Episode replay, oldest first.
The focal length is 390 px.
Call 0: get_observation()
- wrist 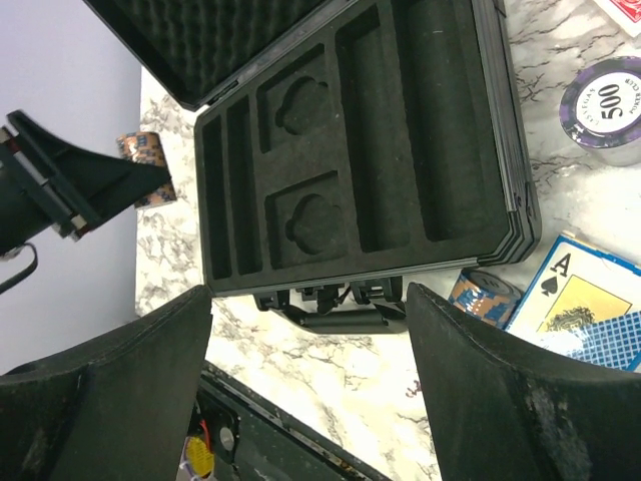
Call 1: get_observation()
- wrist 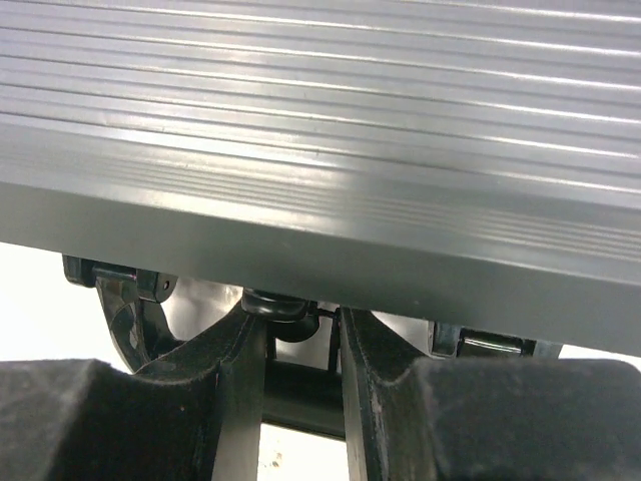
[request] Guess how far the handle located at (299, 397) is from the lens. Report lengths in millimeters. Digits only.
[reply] 141
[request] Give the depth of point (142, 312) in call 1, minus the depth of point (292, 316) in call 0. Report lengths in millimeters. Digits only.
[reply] -236
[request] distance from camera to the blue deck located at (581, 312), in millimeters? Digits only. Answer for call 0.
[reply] 222
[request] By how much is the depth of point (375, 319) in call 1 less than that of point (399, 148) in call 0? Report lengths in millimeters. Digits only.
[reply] 156
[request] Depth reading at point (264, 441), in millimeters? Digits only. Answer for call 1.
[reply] 175
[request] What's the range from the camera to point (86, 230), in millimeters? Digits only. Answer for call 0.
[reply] 313
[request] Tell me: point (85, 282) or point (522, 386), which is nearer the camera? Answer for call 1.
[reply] point (522, 386)
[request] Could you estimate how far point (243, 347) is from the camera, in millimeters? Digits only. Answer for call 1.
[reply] 89
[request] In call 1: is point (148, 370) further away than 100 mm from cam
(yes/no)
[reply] No
